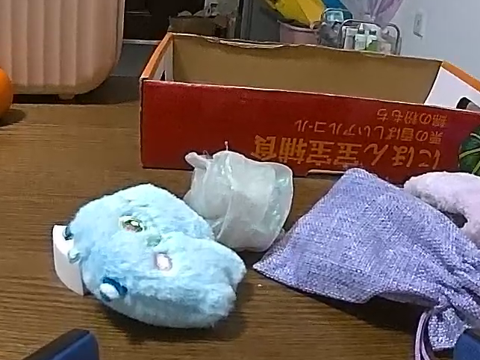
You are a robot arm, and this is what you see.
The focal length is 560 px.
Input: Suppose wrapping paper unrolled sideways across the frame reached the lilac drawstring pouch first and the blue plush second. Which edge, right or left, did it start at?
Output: right
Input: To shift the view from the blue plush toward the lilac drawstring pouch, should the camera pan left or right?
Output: right
